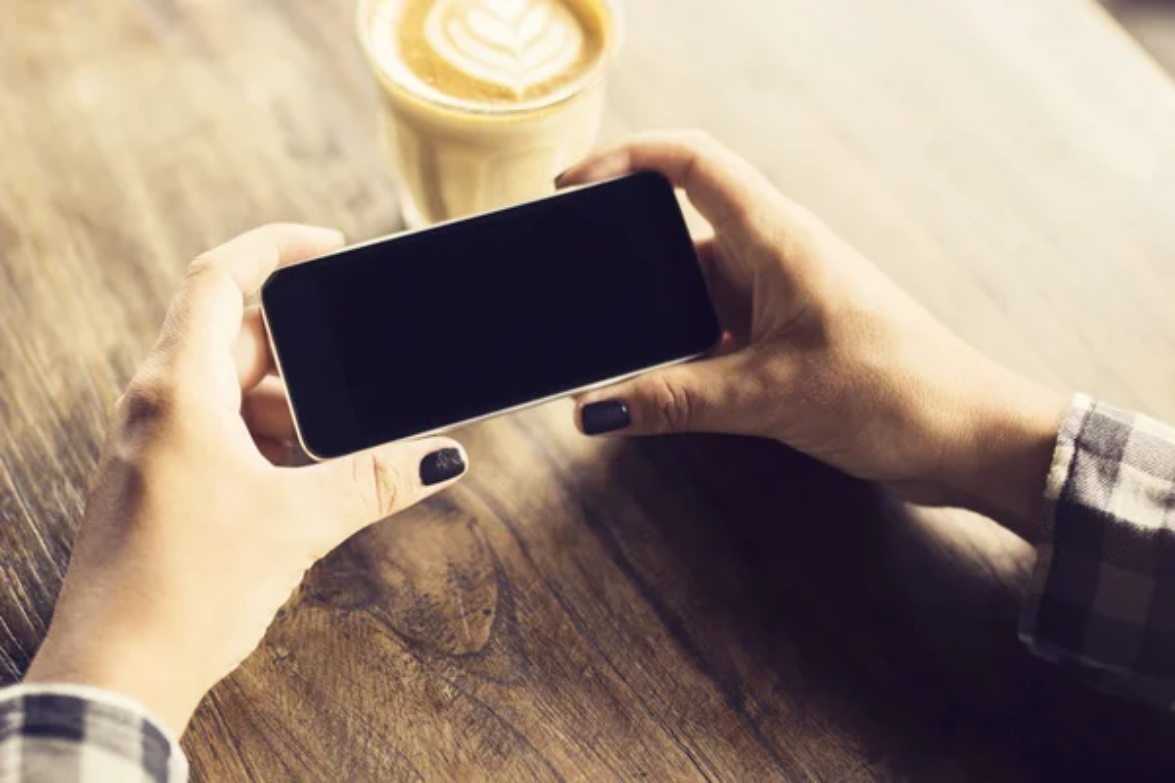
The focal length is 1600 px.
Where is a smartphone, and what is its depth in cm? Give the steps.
Location: (488, 314)
Edges: (281, 368), (696, 259)
Span in pixels = sqrt((696 - 281)^2 + (368 - 259)^2) = 429 px
Actual span: about 13.3 cm
Distance = focal length * actual span / span in pixels = 1600 * 13.3 / 429 = 49.6 cm
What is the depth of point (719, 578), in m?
0.509
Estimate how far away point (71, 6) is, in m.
0.607
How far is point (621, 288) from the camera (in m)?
0.499
